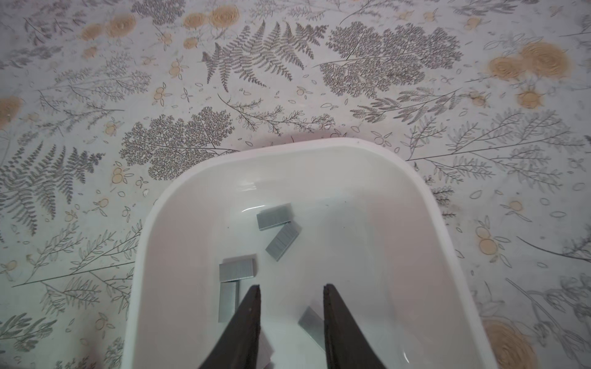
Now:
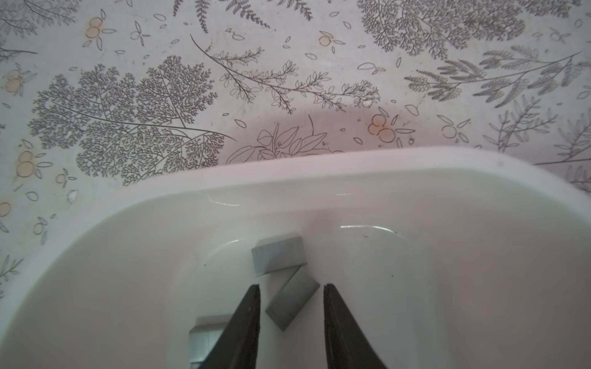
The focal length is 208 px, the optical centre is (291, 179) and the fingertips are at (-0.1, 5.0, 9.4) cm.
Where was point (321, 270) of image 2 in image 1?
[301, 225]
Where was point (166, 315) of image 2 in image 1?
[206, 254]
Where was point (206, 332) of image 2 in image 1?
[229, 264]
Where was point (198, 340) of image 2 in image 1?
[224, 268]
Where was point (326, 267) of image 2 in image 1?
[304, 224]
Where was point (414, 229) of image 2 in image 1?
[354, 197]
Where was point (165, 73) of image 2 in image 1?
[202, 117]
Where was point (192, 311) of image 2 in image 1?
[220, 254]
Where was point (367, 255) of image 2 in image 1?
[328, 215]
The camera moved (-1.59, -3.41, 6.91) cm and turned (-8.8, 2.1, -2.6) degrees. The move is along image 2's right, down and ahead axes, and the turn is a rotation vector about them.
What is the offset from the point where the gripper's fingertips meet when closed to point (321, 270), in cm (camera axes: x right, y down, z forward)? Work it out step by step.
Match in image 1: (301, 225)
Lens distortion: small
With the camera's turn undone = (301, 225) rotated by (8.8, -2.1, 2.6) degrees = (292, 193)
Shift in y = 193 - 270 = -77 px
Pixels from centre = 193 - 179 = 14 px
Depth = (focal length · move down - pixels from centre · move ahead) / shift = (208 · (-3.41) - 14 · 6.91) / (-77) = (-709.28 - 96.74) / (-77) = -806.02 / (-77) = 10.5 cm
Right of the camera ≈ 1.5 cm
Down from the camera ≈ 4.3 cm
From the fingertips = (right, down, depth) - fingertips = (1.5, 4.3, 10.5) - (-0.1, 5.0, 9.4) = (1.6, -0.7, 1.1) cm
Would closing now pinch that exact spot? maybe
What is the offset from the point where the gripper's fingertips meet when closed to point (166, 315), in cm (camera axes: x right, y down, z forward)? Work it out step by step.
Match in image 1: (206, 254)
Lens distortion: small
With the camera's turn undone = (206, 254) rotated by (8.8, -2.1, 2.6) degrees = (198, 216)
Shift in y = 216 - 315 = -99 px
Pixels from centre = 216 - 179 = 37 px
Depth = (focal length · move down - pixels from centre · move ahead) / shift = (208 · (-3.41) - 37 · 6.91) / (-99) = (-709.28 - 255.67) / (-99) = -964.95 / (-99) = 9.7 cm
Right of the camera ≈ -5.9 cm
Down from the camera ≈ 6.0 cm
From the fingertips = (right, down, depth) - fingertips = (-5.9, 6.0, 9.7) - (-0.1, 5.0, 9.4) = (-5.8, 1.0, 0.3) cm
Would closing now pinch that exact spot? no
